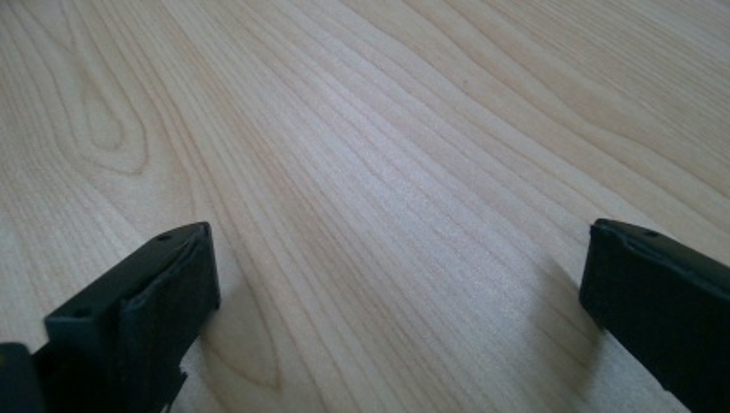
the spot at pixel [481, 145] or the spot at pixel [600, 283] farther away: The spot at pixel [481, 145].
measured depth of the spot at pixel [49, 166]: 11cm.
nearest pick (the spot at pixel [262, 71], the spot at pixel [55, 195]): The spot at pixel [55, 195].
the spot at pixel [295, 138] depth estimate: 12cm.
the spot at pixel [531, 203] distance from lens: 11cm.
